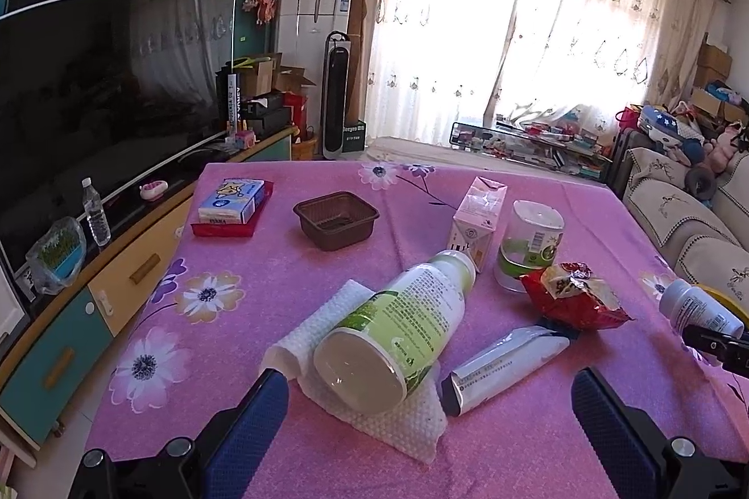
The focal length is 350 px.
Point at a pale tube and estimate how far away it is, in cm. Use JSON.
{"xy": [528, 348], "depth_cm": 23.0}
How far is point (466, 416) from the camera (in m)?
0.21
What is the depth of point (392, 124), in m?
2.73
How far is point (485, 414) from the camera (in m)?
0.21
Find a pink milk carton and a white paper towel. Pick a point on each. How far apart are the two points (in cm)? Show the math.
Pink milk carton: pixel (474, 224), depth ≈ 30.2 cm
White paper towel: pixel (411, 427), depth ≈ 18.3 cm
Difference across the image ≈ 13.9 cm
Depth difference = 30.2 − 18.3 = 11.9 cm
Total distance = √(difference across the image² + depth difference²) = √(13.9² + 11.9²) = 18.3 cm
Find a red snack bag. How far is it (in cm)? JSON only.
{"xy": [566, 291], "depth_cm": 25.8}
